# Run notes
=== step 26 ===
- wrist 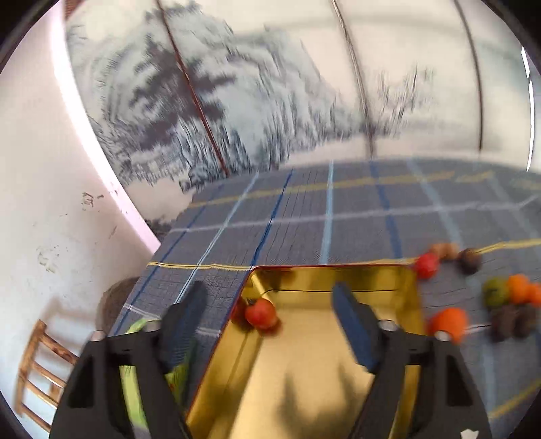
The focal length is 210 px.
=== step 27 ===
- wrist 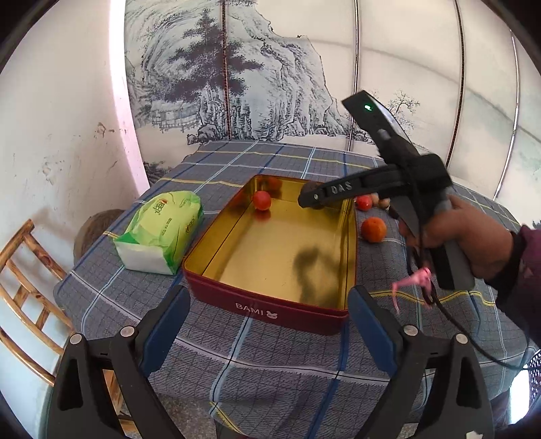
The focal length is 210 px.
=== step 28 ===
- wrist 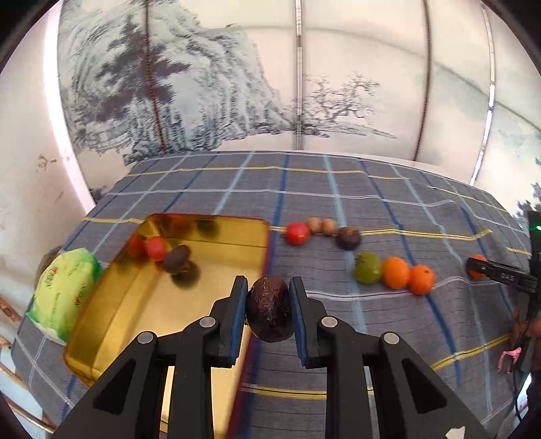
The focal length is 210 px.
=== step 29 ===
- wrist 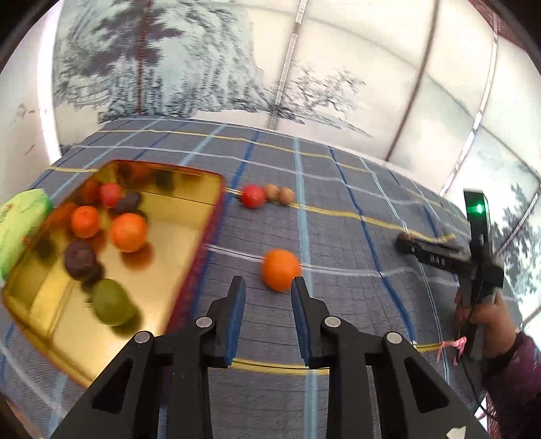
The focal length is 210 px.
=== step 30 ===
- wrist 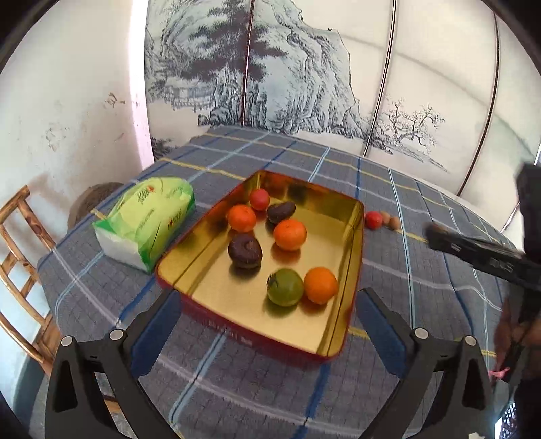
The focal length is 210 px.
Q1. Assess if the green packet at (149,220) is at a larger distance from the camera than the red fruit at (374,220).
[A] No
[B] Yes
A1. A

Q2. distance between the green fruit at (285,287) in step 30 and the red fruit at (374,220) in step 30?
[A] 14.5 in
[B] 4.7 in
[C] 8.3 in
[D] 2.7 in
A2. C

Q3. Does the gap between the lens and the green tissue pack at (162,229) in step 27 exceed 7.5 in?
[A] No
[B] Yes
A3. B

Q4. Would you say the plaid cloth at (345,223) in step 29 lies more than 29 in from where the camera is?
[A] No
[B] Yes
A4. A

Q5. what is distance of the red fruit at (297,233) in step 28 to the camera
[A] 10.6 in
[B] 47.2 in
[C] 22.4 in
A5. A

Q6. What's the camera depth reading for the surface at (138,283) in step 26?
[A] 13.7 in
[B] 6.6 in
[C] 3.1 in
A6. A

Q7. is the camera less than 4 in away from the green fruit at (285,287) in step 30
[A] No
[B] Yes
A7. A

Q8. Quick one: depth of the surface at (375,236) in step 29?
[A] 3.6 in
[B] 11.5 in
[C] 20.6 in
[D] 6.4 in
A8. B

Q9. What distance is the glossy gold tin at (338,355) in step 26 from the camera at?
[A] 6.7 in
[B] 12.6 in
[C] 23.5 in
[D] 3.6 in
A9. A

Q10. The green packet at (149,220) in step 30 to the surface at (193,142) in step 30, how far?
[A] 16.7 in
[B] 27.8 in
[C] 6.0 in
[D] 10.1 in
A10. A

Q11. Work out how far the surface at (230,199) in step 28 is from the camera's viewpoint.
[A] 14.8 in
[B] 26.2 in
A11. A

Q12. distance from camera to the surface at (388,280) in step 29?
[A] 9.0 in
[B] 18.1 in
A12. A

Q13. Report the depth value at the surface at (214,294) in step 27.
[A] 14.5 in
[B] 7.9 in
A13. B

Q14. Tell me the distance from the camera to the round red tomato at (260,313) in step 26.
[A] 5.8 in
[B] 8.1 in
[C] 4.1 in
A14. B

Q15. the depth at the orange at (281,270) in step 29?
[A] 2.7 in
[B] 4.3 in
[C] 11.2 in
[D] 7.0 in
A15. D

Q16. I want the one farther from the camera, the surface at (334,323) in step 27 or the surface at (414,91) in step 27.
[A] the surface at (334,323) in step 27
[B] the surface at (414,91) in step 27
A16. B

